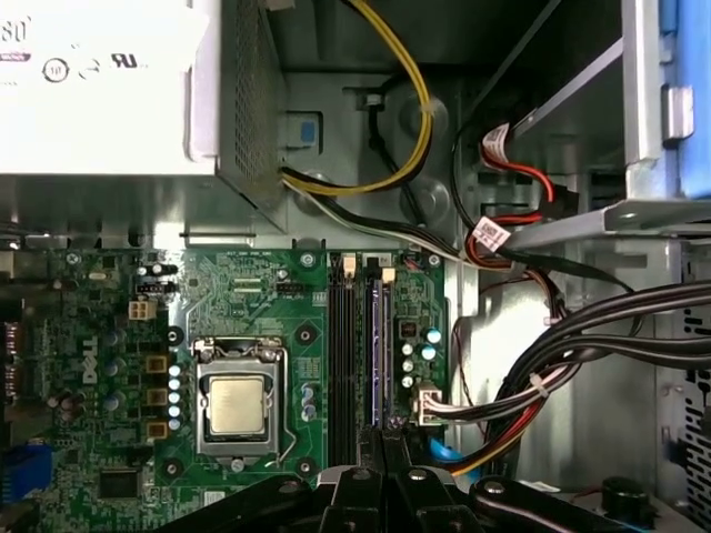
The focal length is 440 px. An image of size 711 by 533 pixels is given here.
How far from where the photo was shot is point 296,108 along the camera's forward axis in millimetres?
266

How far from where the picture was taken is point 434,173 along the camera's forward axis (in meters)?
0.268

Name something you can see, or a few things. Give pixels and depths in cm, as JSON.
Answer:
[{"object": "rails", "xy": [344, 368], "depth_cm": 24.8}]

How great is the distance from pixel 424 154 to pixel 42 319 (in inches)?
9.02

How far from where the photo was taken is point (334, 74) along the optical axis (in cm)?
26.8

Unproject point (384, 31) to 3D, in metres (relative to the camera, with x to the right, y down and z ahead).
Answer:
(0.013, -0.100, 0.181)

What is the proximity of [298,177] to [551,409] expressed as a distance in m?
0.211

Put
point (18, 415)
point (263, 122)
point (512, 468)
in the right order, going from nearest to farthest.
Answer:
point (263, 122), point (512, 468), point (18, 415)

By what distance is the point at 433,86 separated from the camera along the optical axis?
26.6 cm

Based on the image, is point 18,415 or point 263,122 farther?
point 18,415

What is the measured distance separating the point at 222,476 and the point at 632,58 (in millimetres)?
264

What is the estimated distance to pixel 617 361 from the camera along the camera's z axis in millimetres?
280

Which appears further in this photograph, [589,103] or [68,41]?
[589,103]

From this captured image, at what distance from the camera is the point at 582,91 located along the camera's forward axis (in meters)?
0.149

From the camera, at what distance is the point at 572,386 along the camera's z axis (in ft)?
0.914

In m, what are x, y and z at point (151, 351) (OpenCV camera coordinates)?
(-0.115, 0.045, 0.248)

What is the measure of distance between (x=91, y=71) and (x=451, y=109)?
0.678ft

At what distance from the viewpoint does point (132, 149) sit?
0.111 meters
